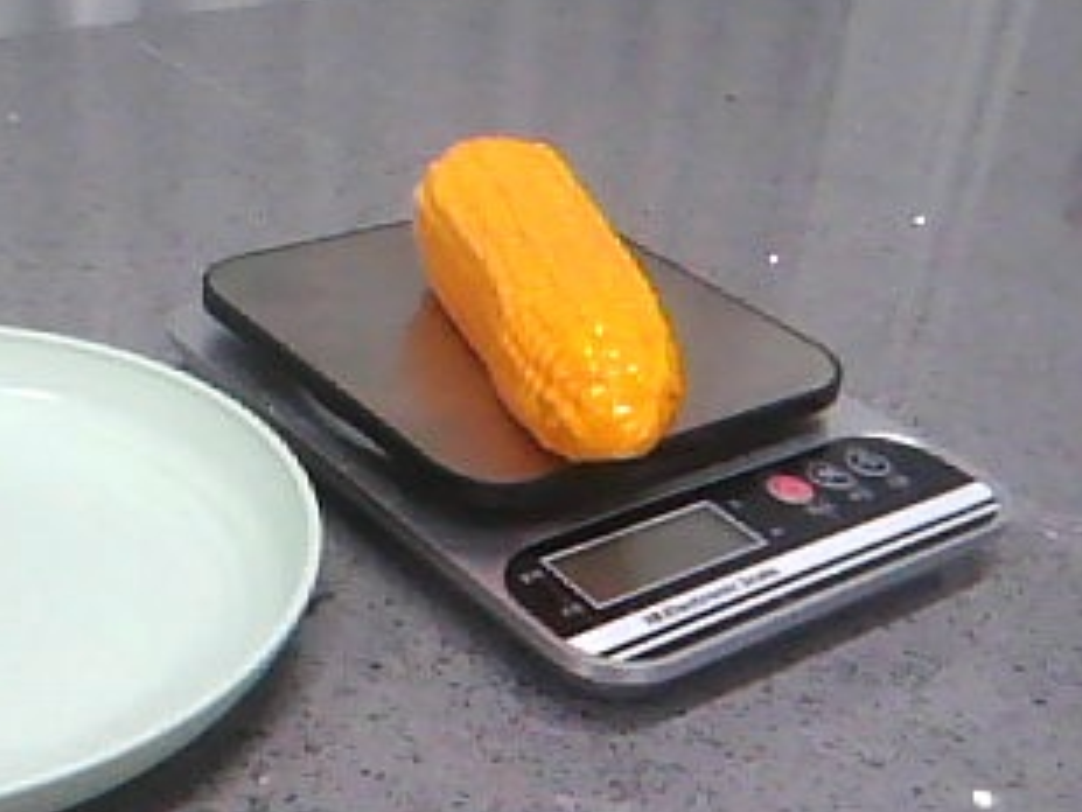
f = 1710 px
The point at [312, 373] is 0.030 metres above the countertop.
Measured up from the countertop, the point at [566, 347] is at 0.058 metres.
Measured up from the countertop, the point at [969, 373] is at 0.000 metres.
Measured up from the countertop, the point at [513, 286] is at 0.063 metres.
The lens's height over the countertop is 0.236 metres.
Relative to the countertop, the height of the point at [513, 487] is 0.028 metres.
